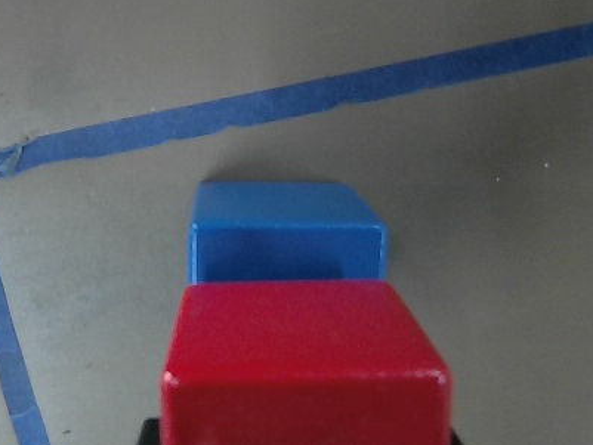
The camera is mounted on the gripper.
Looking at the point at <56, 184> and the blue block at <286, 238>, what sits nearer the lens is the blue block at <286, 238>.
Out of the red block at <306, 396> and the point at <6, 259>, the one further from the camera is the point at <6, 259>.
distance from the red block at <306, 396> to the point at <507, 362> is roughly thirteen centimetres
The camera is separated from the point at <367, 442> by thirteen centimetres.
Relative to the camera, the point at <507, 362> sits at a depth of twenty-four centimetres.
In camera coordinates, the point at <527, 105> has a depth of twenty-two centimetres.
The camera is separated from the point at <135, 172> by twenty-one centimetres.
